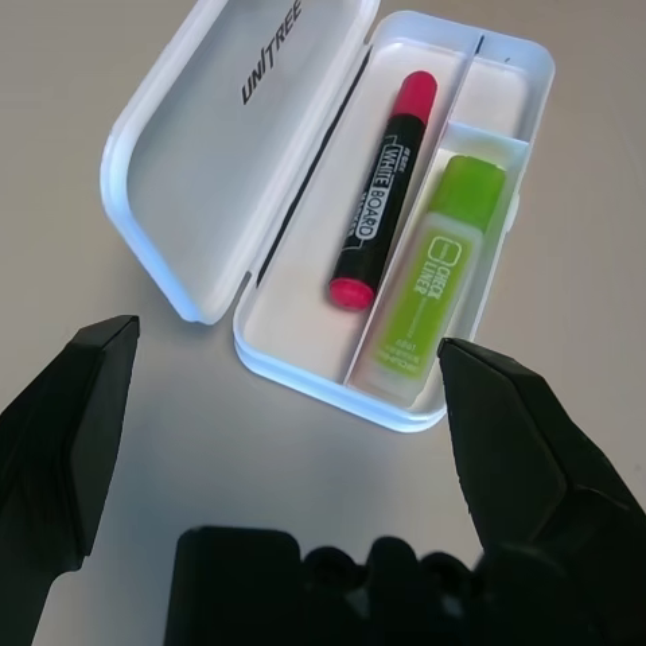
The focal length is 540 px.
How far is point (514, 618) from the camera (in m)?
0.057
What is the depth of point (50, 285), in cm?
22.8
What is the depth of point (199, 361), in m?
0.208
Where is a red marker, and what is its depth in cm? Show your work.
Position in the image: (364, 256)
Edge pixels: (366, 183), (405, 197)
Size in the image = √((405 − 366)² + (197 − 183)²) = 41 px
Actual size ≈ 1.7 cm
Distance = focal length × actual size / size in the image = 540 × 1.7 / 41 = 22.4 cm
